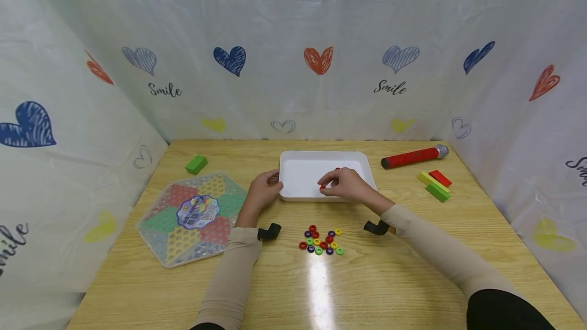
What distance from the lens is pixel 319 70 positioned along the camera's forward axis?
536mm

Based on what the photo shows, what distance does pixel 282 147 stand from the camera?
75.2 centimetres

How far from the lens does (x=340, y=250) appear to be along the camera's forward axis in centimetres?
50.1

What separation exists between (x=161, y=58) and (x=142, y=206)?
41.5cm

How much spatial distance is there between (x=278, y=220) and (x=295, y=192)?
95 millimetres

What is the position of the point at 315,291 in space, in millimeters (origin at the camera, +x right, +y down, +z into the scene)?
(42, 296, 447)

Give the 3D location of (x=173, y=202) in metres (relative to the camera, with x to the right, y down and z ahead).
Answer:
(-0.327, 0.110, 0.568)

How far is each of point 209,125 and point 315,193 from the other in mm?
421

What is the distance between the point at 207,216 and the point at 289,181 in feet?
0.774

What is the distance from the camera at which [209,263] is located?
47.9 centimetres

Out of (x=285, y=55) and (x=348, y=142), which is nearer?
(x=285, y=55)

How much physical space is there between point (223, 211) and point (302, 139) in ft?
1.254

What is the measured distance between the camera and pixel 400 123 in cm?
71.5

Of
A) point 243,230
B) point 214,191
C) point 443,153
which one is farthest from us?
point 443,153

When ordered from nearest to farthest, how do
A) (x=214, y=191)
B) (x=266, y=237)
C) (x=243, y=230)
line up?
1. (x=243, y=230)
2. (x=266, y=237)
3. (x=214, y=191)

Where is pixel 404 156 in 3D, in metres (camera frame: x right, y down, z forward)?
(0.351, -0.029, 0.688)

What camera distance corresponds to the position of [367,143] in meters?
0.772

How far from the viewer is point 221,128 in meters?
0.710

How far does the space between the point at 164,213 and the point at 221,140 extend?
12.83 inches

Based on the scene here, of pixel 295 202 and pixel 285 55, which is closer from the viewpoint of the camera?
pixel 285 55

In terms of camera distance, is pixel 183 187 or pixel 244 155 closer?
pixel 183 187

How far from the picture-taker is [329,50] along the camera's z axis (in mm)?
491

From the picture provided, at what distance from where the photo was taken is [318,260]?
491 millimetres
